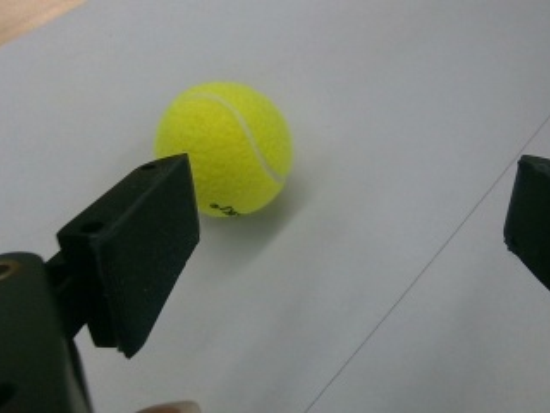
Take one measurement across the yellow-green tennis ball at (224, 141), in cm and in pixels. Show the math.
Actual size ≈ 6.3 cm
Edges: (184, 91), (271, 200)
Apparent size = √((271 - 184)² + (200 - 91)²) = 139 px
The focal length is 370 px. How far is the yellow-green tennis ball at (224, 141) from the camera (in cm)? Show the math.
Distance = focal length × actual size / apparent size = 370 × 6.3 / 139 = 16.8 cm
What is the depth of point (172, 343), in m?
0.179
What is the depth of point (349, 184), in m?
0.221
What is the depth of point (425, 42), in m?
0.275
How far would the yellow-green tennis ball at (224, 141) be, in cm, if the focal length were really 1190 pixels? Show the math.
Distance = focal length × actual size / apparent size = 1190 × 6.3 / 139 = 53.9 cm
